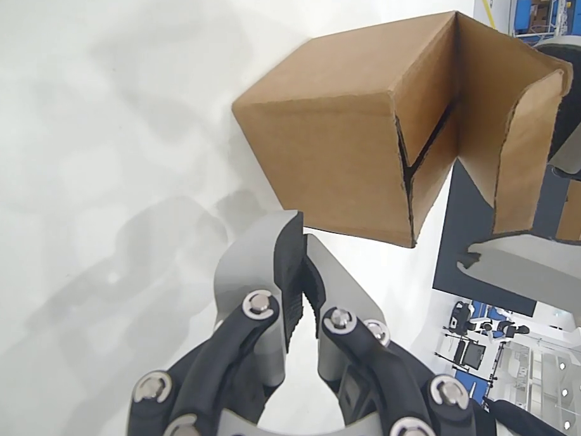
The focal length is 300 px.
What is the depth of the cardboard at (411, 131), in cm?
11.9
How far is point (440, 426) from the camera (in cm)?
6.5
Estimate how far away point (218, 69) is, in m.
0.132
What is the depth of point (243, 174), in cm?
15.5
